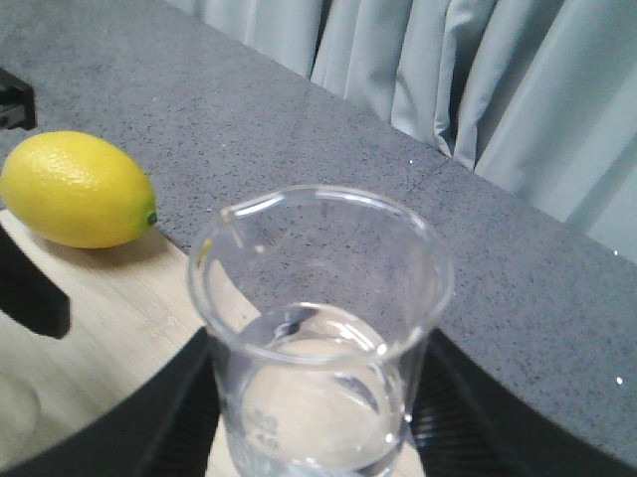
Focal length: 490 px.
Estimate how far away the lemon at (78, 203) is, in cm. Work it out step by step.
True span ≈ 6.4 cm
Opposite edges: (78, 132), (78, 246)
Apparent span = 246 − 132 = 114 px
Depth = focal length × true span ÷ apparent span = 490 × 6.4 ÷ 114 = 27.5 cm
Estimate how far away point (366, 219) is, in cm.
10.2
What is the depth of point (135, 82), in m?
0.50
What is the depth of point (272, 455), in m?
0.11
